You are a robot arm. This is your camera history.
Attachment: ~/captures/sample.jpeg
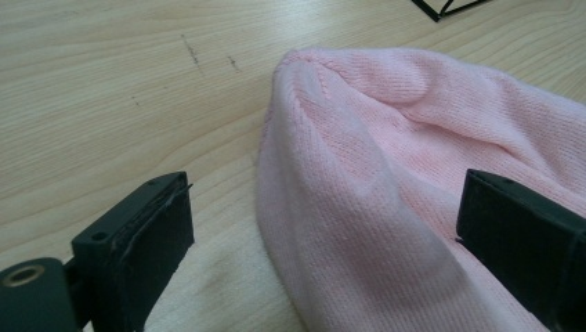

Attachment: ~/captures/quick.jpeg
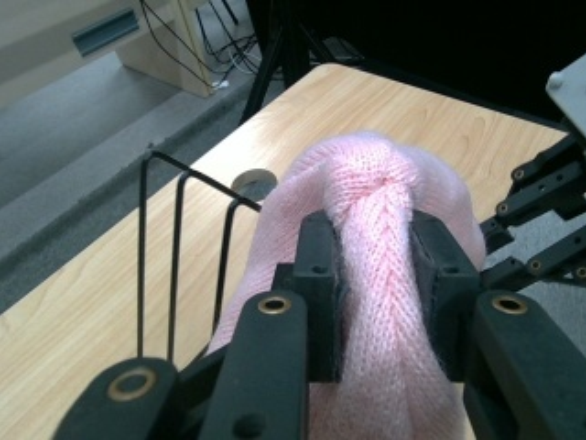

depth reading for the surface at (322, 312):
7.5 centimeters
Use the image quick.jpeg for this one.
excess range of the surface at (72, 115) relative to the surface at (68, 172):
23.3 centimeters
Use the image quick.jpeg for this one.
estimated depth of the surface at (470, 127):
44.3 centimeters
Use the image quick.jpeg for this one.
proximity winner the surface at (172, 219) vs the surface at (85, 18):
the surface at (172, 219)
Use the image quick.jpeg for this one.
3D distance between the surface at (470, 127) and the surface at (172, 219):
34.3 centimeters
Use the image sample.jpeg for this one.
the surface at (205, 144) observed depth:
16.6 centimeters
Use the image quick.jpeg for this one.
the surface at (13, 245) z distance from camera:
123.4 centimeters
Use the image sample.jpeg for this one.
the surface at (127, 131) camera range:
16.6 centimeters
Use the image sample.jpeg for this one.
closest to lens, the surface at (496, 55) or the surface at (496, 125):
the surface at (496, 125)
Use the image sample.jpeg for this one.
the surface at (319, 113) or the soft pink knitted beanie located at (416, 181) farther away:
the soft pink knitted beanie located at (416, 181)
